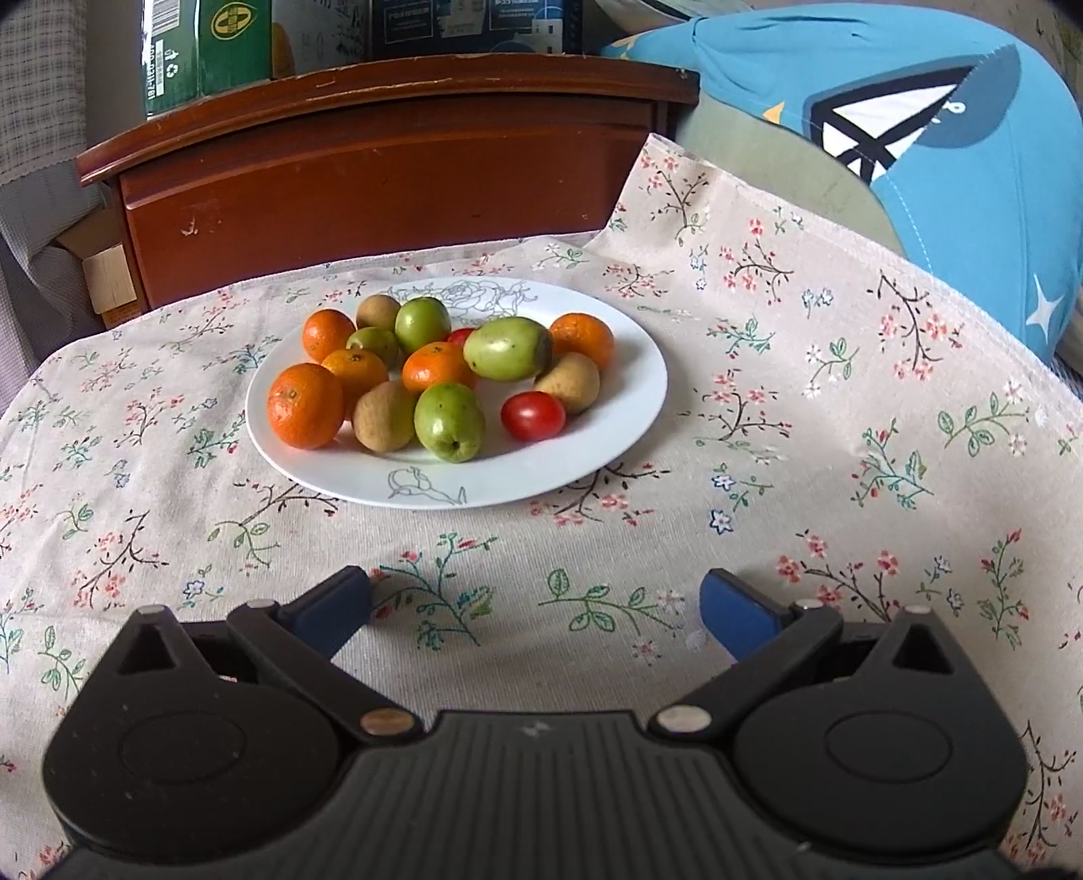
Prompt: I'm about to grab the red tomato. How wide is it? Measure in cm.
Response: approx. 2.5 centimeters

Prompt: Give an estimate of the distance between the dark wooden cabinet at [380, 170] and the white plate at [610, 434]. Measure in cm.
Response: approx. 27.3 centimeters

